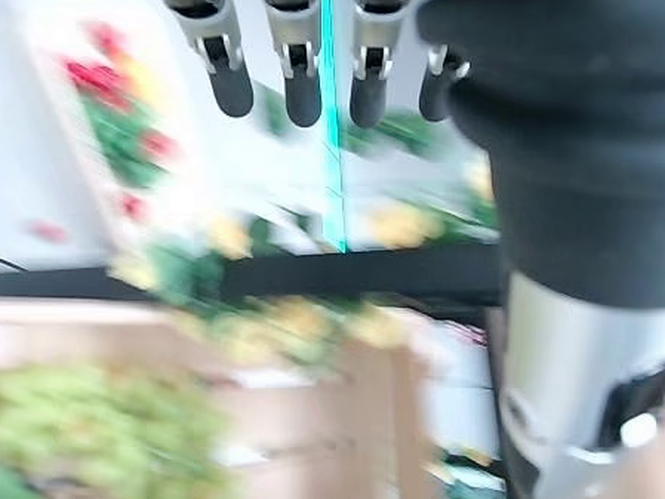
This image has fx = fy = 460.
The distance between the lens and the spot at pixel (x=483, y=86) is 0.060 m.
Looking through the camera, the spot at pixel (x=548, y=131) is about 0.054 m away.
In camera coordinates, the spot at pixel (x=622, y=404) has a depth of 0.067 m.
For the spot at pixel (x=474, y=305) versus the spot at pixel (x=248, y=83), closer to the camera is the spot at pixel (x=248, y=83).
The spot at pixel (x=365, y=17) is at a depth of 0.143 m.
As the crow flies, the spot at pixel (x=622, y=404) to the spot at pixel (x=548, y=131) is 0.043 m.
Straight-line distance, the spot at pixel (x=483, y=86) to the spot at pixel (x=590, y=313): 0.033 m.
